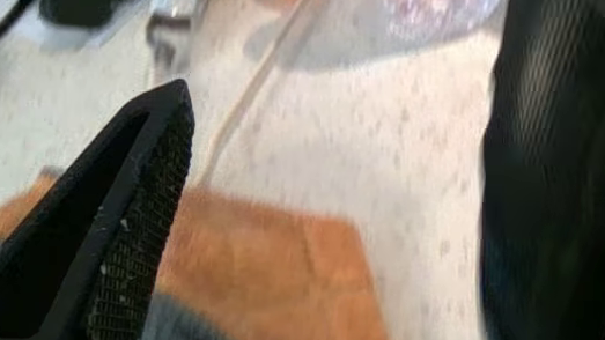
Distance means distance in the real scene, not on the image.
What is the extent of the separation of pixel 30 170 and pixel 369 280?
0.194m

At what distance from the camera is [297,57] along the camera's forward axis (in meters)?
0.376

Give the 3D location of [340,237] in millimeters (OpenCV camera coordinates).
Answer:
(14, 24, 265)

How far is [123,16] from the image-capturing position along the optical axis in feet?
1.464

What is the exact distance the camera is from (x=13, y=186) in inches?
14.53

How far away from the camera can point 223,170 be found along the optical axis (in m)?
0.335

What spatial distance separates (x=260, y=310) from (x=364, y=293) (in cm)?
3.7

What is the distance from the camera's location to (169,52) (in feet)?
1.269

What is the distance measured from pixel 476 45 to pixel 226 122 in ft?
0.399

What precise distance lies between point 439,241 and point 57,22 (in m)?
0.262

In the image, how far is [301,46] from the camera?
0.380 metres

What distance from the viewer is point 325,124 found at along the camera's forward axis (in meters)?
0.337

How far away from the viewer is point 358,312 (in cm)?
24.6

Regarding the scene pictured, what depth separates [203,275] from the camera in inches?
9.41

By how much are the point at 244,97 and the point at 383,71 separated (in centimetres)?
6.7

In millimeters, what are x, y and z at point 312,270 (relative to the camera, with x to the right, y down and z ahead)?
(4, 33, 253)

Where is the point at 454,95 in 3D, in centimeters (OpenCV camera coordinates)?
(6.8, -3.3, 32.7)

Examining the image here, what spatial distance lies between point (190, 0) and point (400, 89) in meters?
0.125
